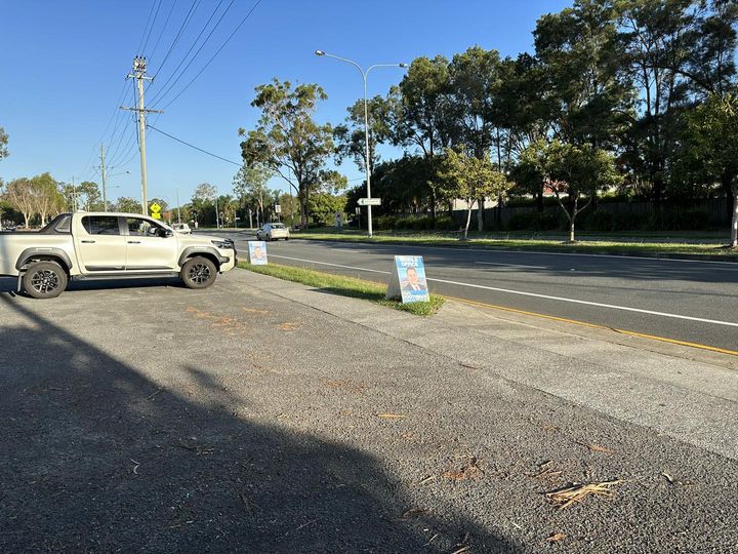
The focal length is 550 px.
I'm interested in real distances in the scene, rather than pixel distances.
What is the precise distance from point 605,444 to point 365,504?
1.78 meters

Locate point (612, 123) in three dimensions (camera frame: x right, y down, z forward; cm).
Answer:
(1598, -1006, 3619)

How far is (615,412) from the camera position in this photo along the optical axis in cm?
434

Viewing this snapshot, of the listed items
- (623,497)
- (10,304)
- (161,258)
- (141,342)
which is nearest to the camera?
(623,497)

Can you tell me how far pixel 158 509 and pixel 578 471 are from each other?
2486mm

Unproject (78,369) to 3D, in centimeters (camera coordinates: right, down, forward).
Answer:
(-305, 97, 579)

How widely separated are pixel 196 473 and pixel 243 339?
3807mm

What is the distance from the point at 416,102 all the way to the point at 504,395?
4887 centimetres

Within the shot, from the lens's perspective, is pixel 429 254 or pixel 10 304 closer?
pixel 10 304

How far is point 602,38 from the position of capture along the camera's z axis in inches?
1486

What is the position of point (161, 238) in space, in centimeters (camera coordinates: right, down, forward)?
(-466, -86, 1237)

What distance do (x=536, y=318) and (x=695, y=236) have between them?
25.2 meters

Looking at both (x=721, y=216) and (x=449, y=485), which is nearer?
(x=449, y=485)

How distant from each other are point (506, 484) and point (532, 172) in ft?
81.8

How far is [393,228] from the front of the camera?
194 ft

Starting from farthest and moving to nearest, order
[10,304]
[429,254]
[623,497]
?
[429,254] > [10,304] > [623,497]

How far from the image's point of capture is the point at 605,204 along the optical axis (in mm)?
40250

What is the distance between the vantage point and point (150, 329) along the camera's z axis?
7.86 metres

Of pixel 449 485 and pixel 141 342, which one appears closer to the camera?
pixel 449 485

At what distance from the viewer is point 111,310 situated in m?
9.62

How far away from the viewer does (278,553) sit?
104 inches

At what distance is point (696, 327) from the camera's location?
8.09 metres

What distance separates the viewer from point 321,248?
1236 inches
